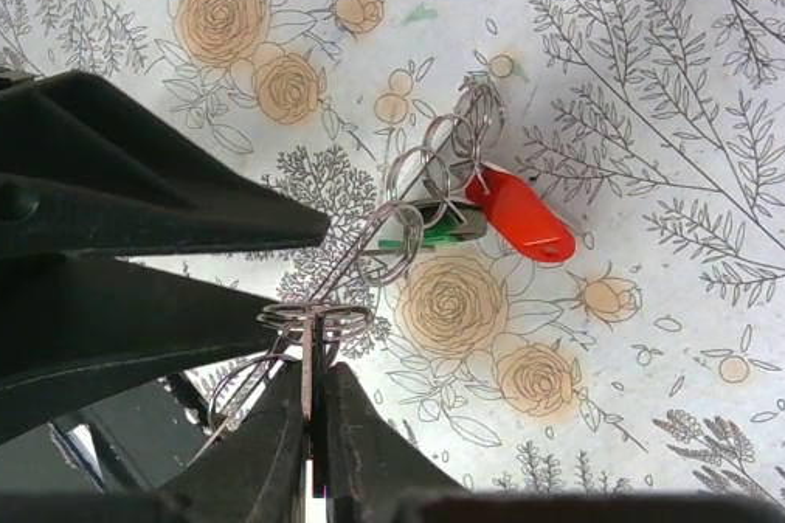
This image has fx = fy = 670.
How wide should I open the fingers to get around the red-headed key? (in m) Return JSON.

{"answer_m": 0.017}

Please tell me how long the red-headed key is. (in m) Return JSON.

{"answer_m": 0.041}

